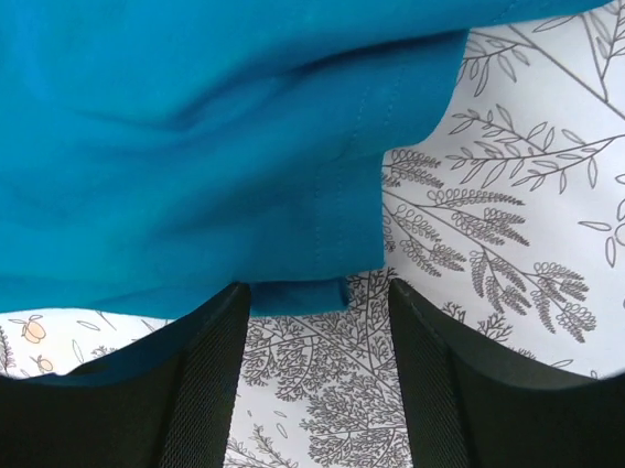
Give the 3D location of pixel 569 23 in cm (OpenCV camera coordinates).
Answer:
(6.7, -5.5, 10.9)

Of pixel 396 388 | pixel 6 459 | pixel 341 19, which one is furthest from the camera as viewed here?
pixel 396 388

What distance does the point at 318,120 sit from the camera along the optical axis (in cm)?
11.8

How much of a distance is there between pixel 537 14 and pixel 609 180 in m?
0.053

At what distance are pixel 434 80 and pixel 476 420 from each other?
0.082 m

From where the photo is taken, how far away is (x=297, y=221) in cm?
13.9

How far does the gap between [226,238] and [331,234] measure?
0.035 m

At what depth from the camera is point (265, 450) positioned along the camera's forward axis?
0.655 ft

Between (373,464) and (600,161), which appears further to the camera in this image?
(373,464)

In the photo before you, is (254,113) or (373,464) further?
(373,464)

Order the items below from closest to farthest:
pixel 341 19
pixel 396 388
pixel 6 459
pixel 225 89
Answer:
pixel 6 459, pixel 341 19, pixel 225 89, pixel 396 388

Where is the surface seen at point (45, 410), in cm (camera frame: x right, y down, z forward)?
(-2.9, 1.9, 4.7)

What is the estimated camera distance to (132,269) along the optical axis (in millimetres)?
149

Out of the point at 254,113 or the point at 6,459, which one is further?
the point at 254,113

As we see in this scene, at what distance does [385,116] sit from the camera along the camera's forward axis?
0.376 feet

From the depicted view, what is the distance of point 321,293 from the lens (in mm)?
151

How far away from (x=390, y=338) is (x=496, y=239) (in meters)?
0.053

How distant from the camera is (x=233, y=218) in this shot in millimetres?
140

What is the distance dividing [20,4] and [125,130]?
0.046 m

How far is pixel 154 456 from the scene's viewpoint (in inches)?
2.74

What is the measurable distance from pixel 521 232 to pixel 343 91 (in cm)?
7.1

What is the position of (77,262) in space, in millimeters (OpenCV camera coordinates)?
(-81, 10, 150)

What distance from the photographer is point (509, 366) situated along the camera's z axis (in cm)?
7.4
